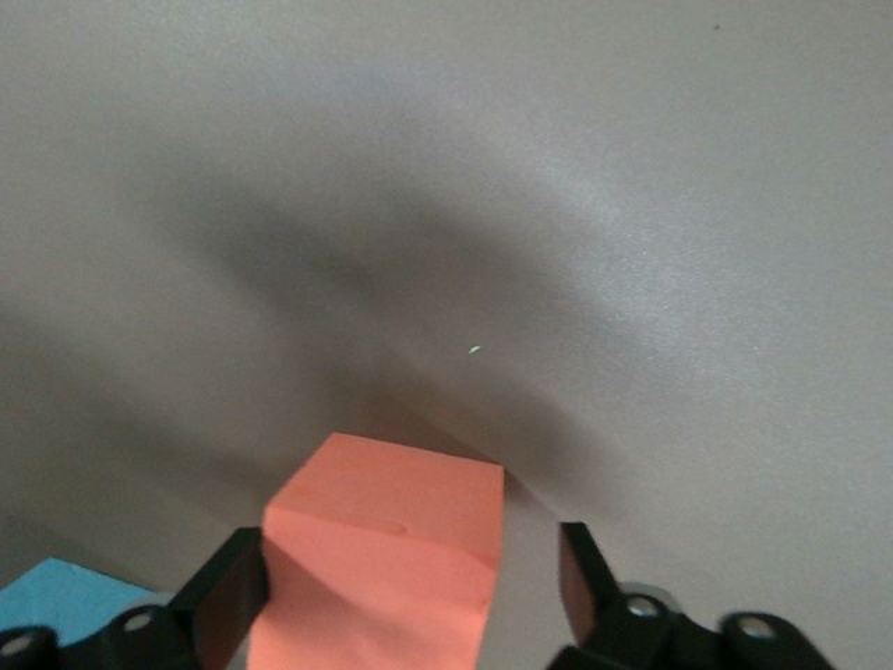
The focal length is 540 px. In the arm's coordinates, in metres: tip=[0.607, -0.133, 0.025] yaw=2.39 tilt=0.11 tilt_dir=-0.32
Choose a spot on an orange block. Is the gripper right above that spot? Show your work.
Orange block: pixel (383, 533)
Spot straight below the gripper: (414, 533)
Gap right in the picture ≈ -0.003 m
Gap up in the picture ≈ 0.016 m
Picture right, in the arm's axes = (cos(yaw), sin(yaw)) = (cos(2.39), sin(2.39)) = (-0.731, 0.683)
Picture up, in the arm's axes = (-sin(yaw), cos(yaw)) = (-0.683, -0.731)
Move = gap right × picture right + gap up × picture up = -0.003 × (-0.731, 0.683) + 0.016 × (-0.683, -0.731) = (-0.009, -0.014) m
New position = tip + move = (0.607, -0.133) + (-0.009, -0.014) = (0.598, -0.147) m
Distance to move = √((-0.009)² + (-0.014)²) = 0.017 m
Lined up (within 0.02 m)? 0.017 < 0.02, so yes
